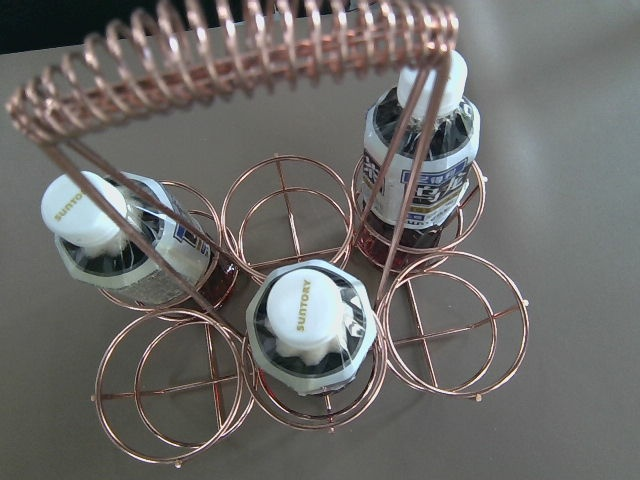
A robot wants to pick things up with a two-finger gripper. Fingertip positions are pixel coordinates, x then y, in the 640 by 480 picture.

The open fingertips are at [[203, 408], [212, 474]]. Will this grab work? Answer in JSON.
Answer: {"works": true}

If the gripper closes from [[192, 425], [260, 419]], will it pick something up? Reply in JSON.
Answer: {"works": true}

